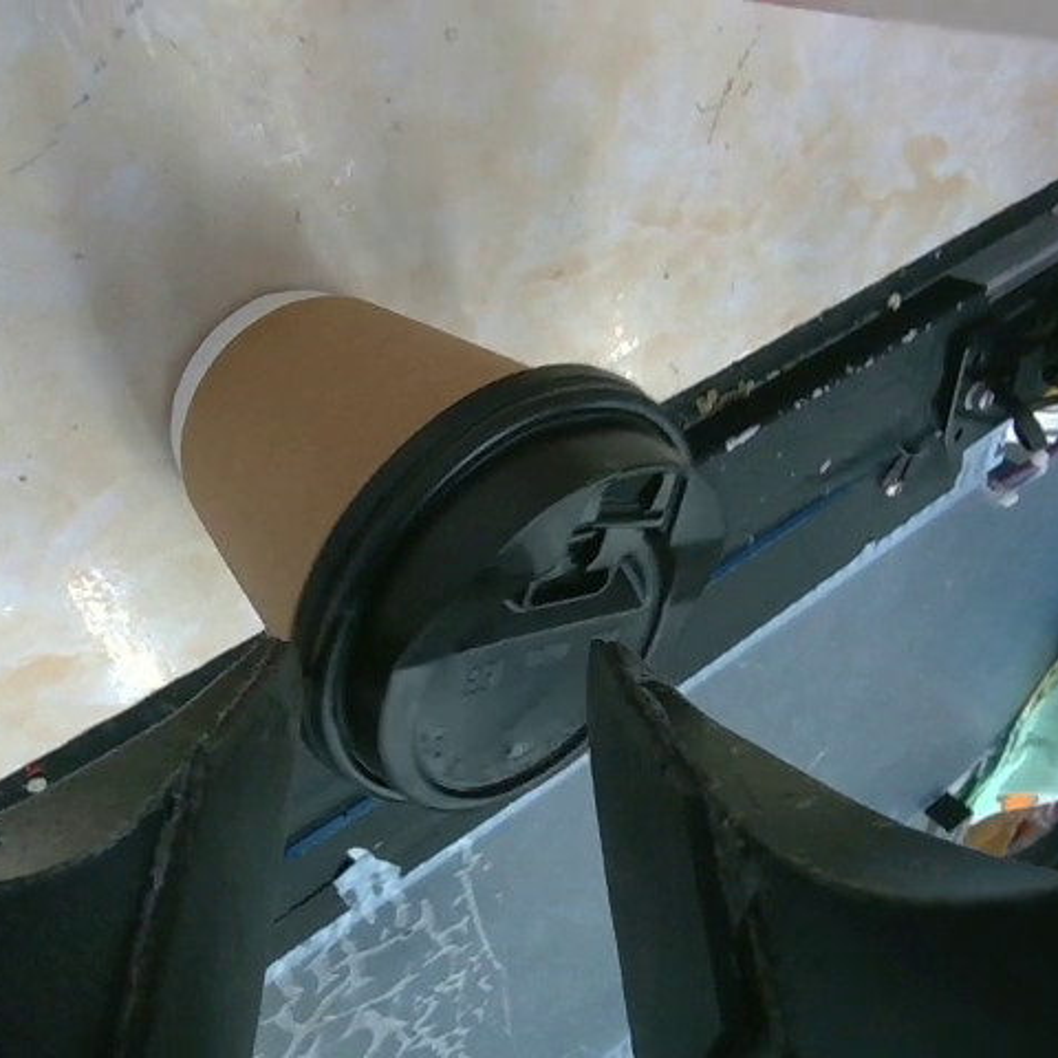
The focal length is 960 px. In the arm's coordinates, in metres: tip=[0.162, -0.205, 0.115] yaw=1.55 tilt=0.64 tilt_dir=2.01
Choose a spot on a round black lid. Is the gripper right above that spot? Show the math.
Round black lid: pixel (525, 541)
Going straight down, the gripper lands at: (436, 648)
Offset right in the picture ≈ 0.016 m
Offset up in the picture ≈ 0.015 m
Picture right, in the arm's axes = (cos(yaw), sin(yaw)) = (cos(1.55), sin(1.55)) = (0.021, 1.000)
Picture up, in the arm's axes = (-sin(yaw), cos(yaw)) = (-1.000, 0.021)
Move = offset right × picture right + offset up × picture up = 0.016 × (0.021, 1.000) + 0.015 × (-1.000, 0.021) = (-0.015, 0.016) m
New position = tip + move = (0.162, -0.205) + (-0.015, 0.016) = (0.147, -0.189) m
Distance to move = √((-0.015)² + 0.016²) = 0.022 m
Lined up (within 0.02 m)? 0.022 ≥ 0.02, so no
